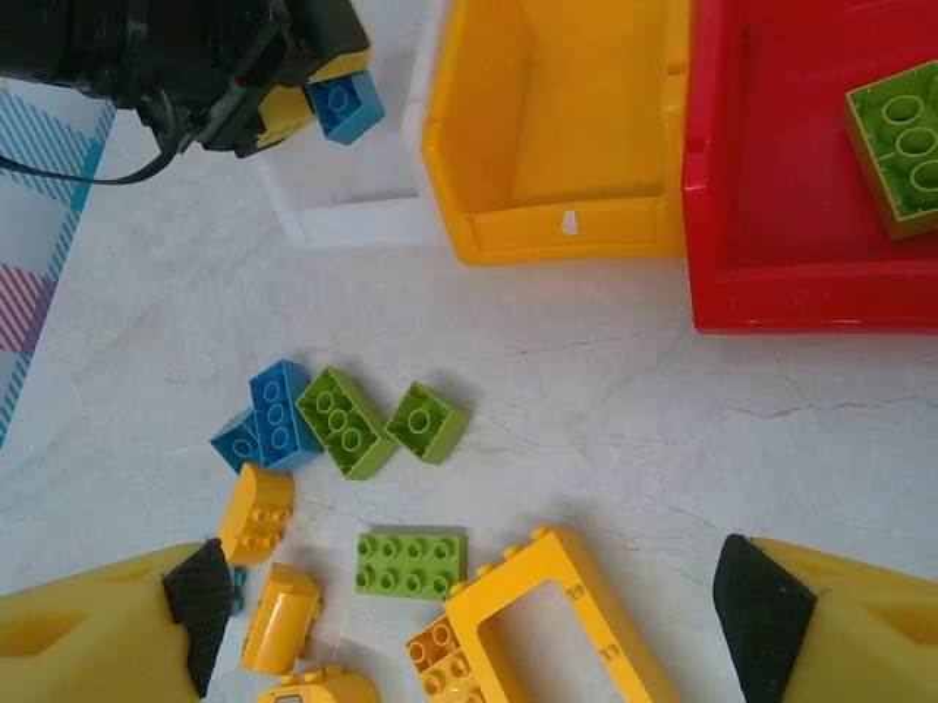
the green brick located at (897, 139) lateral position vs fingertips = right by 17.0 cm
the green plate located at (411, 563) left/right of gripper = left
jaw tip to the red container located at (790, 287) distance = 17.9 cm
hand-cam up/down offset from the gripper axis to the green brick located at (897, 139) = up by 4.9 cm
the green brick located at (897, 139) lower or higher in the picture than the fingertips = higher
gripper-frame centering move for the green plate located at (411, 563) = left by 2.9 cm, then down by 15.6 cm
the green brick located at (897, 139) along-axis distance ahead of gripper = 17.3 cm
